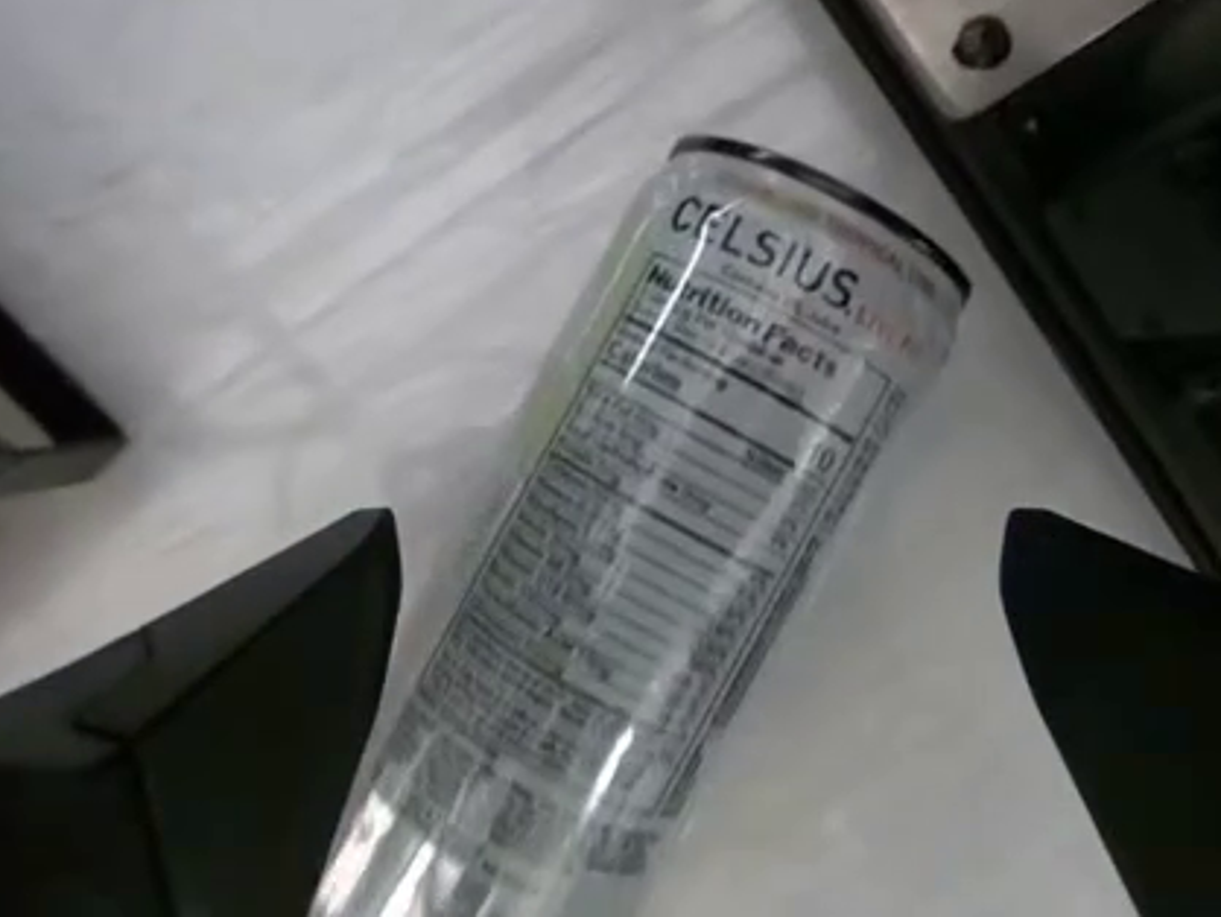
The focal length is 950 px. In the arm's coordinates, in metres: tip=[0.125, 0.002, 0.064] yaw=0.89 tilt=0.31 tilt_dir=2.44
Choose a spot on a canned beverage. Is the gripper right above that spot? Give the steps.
Canned beverage: at (758, 337)
Spot straight below the gripper: (698, 511)
Offset right in the image ~ 0.008 m
Offset up in the image ~ 0.025 m
Image right, in the arm's axes = (cos(yaw), sin(yaw)) = (cos(0.89), sin(0.89)) = (0.629, 0.777)
Image up, in the arm's axes = (-sin(yaw), cos(yaw)) = (-0.777, 0.629)
Move = offset right * image right + offset up * image up = 0.008 * (0.629, 0.777) + 0.025 * (-0.777, 0.629) = (-0.014, 0.022) m
Goal = tip + move = (0.125, 0.002) + (-0.014, 0.022) = (0.111, 0.024) m
Distance to move = sqrt((-0.014)**2 + 0.022**2) = 0.026 m
Lined up (within 0.02 m)? 0.026 >= 0.02, so no
